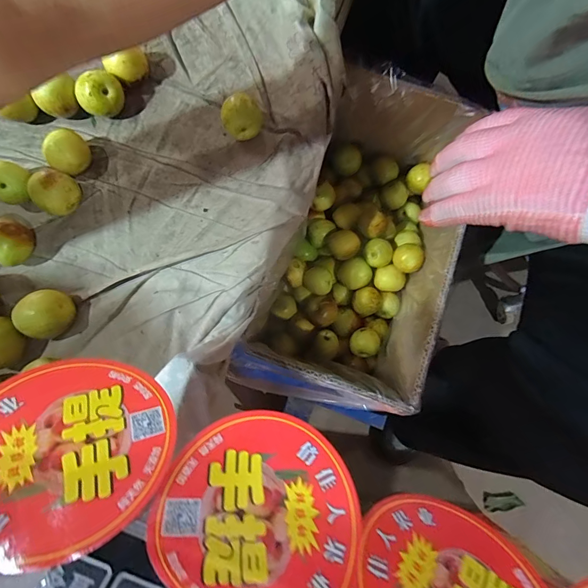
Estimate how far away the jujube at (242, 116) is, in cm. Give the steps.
Edges: (242, 91), (242, 141)
True span ≈ 4.7 cm
Span in the image = 141 - 91 = 50 px
Focal length ≈ 360 px
Depth = focal length * true span / span in the image = 360 * 4.7 / 50 = 33.8 cm
